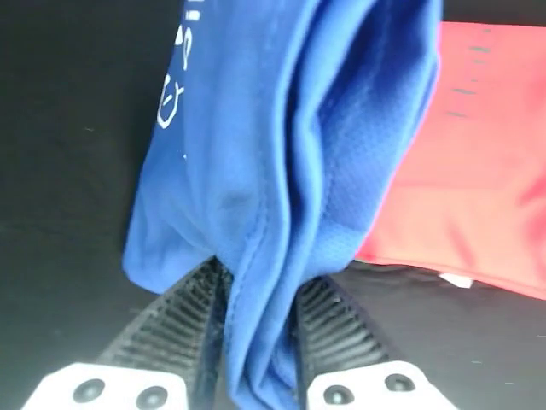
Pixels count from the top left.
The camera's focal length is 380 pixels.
Along the camera's viewing axis, the spot at (446,194) is 8.0 inches out.
From the camera's viewpoint, the closer of the spot at (124,376) and the spot at (95,259) is the spot at (124,376).
The spot at (26,161) lies at roughly 9.4 inches from the camera.
The distance between the camera and the spot at (333,242) comes out to 4.4 inches.
The image puts the spot at (20,370) at a depth of 10.1 inches.
In this image, the depth of the spot at (357,264) is roughly 10.2 inches.
